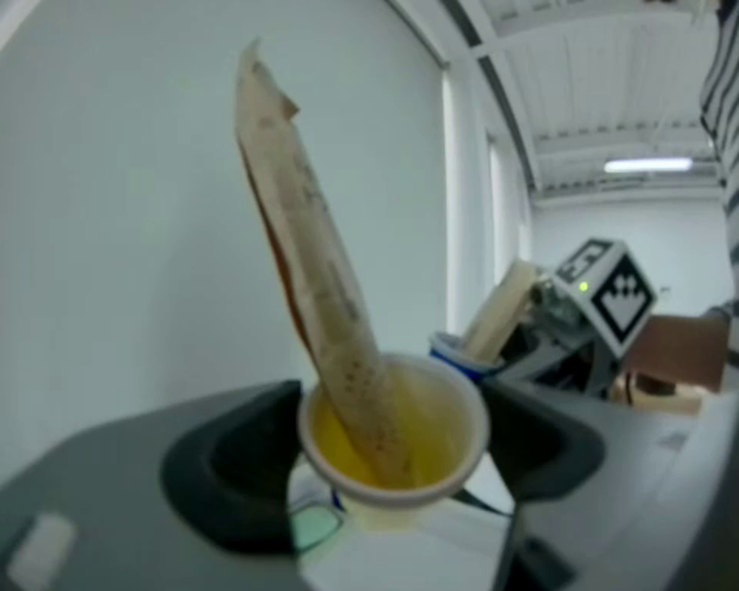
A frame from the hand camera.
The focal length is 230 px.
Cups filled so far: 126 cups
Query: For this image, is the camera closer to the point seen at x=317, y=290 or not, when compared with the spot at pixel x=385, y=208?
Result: yes
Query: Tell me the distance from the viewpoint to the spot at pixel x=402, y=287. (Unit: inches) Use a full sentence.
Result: In this image, the depth of the spot at pixel x=402, y=287 is roughly 31.9 in.
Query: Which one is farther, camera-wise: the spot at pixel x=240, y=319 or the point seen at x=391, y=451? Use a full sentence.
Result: Seen from the camera, of the spot at pixel x=240, y=319 and the point seen at x=391, y=451 the further one is the spot at pixel x=240, y=319.
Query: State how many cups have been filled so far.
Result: So far, 126 cups have been filled.
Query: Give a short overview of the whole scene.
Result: In the foreground, a cup holding a slim paper-wrapped item sits between two dark gripper fingers. Behind it to the right are another cup with a similar item and a white cube-shaped block with black marker patterns, near a person in a striped top. The room has pale walls and a white ceiling with a lit light fixture.
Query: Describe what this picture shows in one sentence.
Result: A gripper with dark fingers holds a small cup with a yellowish inside and a long paper-wrapped item standing in it.
